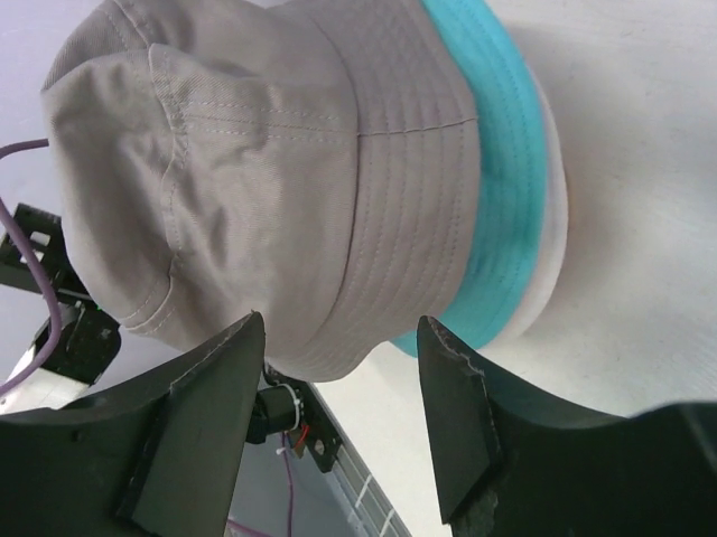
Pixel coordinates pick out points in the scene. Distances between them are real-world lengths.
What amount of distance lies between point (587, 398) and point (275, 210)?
24.6cm

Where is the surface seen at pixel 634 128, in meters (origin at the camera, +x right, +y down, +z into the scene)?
(0.164, -0.088, 0.258)

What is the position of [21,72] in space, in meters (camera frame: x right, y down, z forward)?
(-0.401, -0.242, 0.517)

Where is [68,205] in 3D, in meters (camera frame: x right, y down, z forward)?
(-0.113, -0.027, 0.170)

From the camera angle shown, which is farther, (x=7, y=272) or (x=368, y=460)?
(x=368, y=460)

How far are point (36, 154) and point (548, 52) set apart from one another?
24.17 inches

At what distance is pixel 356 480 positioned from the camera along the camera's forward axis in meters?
0.531

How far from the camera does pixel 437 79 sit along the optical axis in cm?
19.3

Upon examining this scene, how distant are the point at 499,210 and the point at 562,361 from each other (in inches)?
5.92

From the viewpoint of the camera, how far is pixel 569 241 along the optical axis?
29.6 cm

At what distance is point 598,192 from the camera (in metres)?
0.278

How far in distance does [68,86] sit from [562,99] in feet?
0.927

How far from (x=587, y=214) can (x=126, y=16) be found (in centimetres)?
27.3

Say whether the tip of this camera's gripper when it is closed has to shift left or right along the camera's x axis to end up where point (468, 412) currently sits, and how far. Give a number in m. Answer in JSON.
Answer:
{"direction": "right", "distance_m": 0.027}

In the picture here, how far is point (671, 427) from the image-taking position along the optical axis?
0.113 feet

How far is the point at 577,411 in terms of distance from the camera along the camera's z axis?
0.237 feet

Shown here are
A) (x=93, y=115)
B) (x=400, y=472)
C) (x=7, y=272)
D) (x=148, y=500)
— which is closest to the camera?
(x=148, y=500)

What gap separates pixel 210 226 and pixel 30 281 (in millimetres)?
307

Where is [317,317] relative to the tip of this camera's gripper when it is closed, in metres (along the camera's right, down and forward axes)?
(-0.012, 0.002, 0.049)

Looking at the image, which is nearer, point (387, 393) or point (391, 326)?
point (391, 326)

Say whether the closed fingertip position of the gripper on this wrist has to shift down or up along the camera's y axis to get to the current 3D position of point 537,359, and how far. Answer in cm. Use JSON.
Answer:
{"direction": "down", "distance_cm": 4.5}

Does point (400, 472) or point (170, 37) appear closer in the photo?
point (170, 37)

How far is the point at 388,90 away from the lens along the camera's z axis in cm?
18.6

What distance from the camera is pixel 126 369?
31.47 inches

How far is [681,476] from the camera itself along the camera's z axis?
34 mm

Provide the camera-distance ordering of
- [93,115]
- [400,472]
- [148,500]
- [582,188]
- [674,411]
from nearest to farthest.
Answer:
[674,411] → [148,500] → [93,115] → [582,188] → [400,472]

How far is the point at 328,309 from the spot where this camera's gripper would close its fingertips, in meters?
0.049
